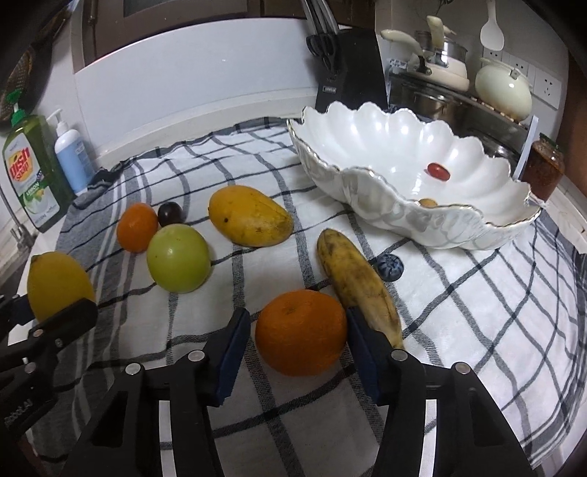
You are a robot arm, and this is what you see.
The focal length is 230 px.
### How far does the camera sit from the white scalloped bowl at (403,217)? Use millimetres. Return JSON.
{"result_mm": 133}

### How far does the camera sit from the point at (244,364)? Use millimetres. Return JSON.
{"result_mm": 121}

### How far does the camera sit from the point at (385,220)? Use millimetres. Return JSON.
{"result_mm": 151}

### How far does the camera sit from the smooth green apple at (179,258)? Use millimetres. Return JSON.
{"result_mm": 131}

